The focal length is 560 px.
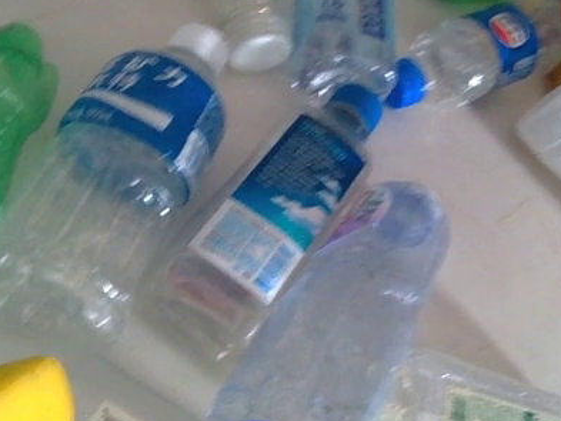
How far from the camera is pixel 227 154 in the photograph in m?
0.311

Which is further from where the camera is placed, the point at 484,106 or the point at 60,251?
the point at 484,106

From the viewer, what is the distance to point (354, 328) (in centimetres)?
20.1

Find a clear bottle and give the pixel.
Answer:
(146, 113)

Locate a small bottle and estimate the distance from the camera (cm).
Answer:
(488, 52), 34.3 cm

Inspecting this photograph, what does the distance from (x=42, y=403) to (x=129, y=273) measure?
130 mm

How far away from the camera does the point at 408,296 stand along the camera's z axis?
225 mm

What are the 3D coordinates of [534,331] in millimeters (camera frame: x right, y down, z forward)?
(151, 72, 324)

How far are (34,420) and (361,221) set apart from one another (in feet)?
0.575

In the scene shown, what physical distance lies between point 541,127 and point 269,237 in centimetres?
21.7

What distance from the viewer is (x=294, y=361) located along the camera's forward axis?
186 mm

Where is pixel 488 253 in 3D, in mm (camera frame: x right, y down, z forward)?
(129, 27, 338)

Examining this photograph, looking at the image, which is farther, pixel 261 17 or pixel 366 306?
pixel 261 17

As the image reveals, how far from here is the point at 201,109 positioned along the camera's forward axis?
250 millimetres

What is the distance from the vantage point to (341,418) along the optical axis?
0.576ft

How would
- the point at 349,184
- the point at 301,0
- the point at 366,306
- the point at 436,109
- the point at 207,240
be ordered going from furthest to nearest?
the point at 436,109 → the point at 301,0 → the point at 349,184 → the point at 207,240 → the point at 366,306

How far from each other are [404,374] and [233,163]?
146mm

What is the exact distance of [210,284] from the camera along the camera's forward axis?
22.8cm

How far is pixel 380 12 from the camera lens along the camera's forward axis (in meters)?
0.318
